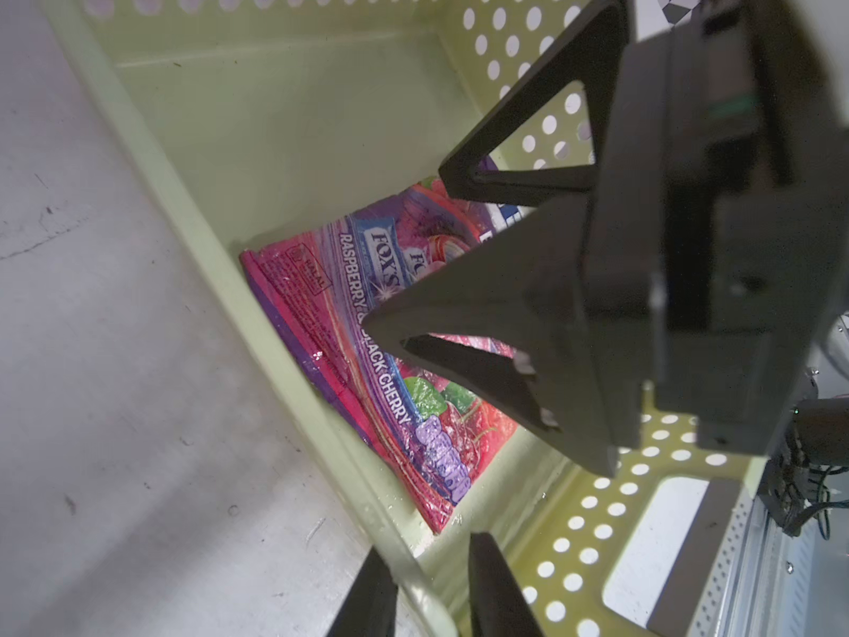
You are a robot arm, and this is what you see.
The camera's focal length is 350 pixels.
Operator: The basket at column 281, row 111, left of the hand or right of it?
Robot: Left.
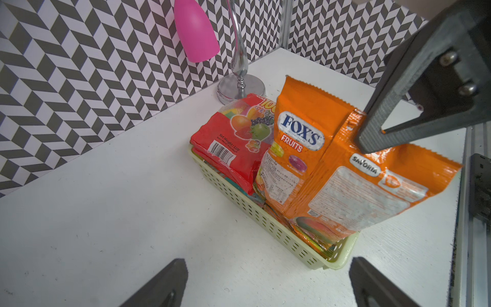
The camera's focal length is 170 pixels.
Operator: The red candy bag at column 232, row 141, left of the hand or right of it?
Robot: Left.
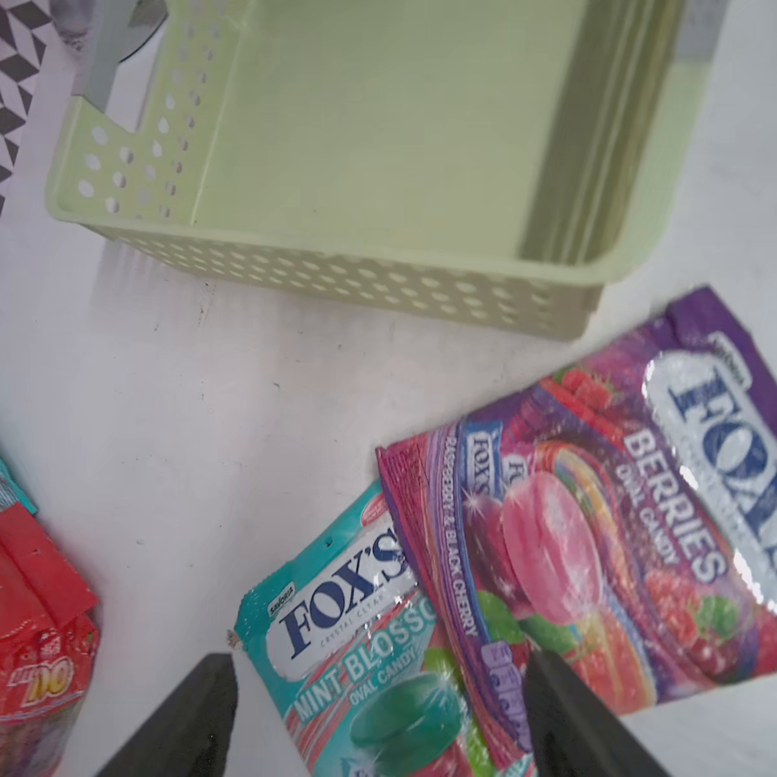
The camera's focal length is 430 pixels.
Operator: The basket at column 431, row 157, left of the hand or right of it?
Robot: Right.
